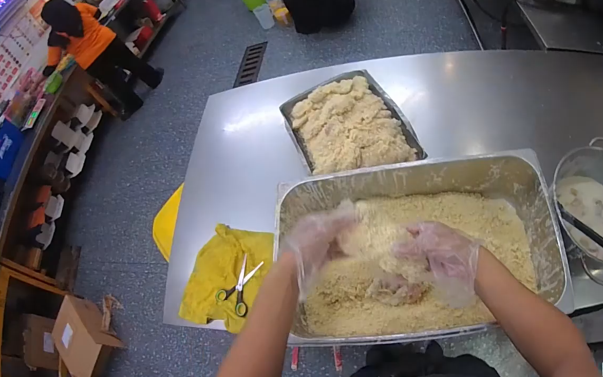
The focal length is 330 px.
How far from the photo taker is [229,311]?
72.3cm

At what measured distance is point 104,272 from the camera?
2.05 metres

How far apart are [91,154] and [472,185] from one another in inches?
118.86

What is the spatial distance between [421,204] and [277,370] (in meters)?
0.46

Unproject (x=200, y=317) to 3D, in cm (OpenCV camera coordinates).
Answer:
(-26.5, 31.6, 75.0)

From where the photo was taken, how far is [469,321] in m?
0.50

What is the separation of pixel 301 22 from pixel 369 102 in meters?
1.93

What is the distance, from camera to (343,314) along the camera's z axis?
599mm

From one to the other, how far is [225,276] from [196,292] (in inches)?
3.97

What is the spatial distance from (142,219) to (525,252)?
2.31m

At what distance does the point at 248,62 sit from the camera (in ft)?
8.19

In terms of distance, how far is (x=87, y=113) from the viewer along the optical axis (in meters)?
2.54

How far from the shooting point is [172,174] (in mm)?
2286

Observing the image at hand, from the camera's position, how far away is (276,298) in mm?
419

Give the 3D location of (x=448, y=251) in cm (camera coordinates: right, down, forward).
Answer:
(20.1, 8.6, 40.7)

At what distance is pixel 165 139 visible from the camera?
2420mm

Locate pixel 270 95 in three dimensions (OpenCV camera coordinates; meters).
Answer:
(-0.112, -0.320, 1.097)
